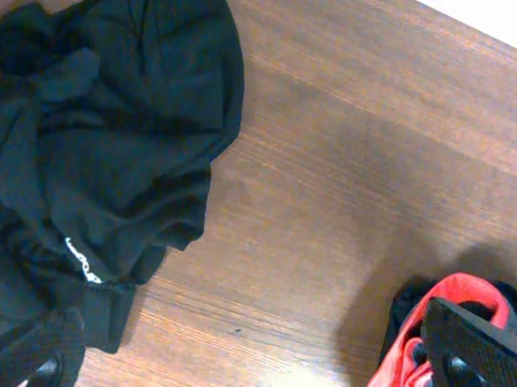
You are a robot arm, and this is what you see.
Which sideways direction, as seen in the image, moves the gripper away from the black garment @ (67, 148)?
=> Right
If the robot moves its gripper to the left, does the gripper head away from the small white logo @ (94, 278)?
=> Nope
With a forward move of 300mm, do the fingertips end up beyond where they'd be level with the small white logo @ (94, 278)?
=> Yep
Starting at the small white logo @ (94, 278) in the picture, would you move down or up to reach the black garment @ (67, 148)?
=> Up
